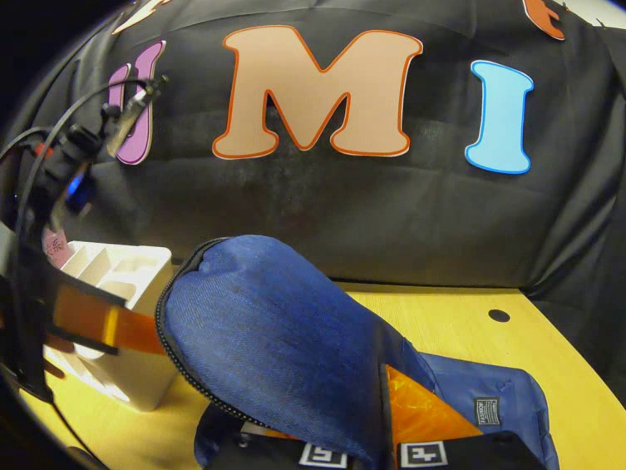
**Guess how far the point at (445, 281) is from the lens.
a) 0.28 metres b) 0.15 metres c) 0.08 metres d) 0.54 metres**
d

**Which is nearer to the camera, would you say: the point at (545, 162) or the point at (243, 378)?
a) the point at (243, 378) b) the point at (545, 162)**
a

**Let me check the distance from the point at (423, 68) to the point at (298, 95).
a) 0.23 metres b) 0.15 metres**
a

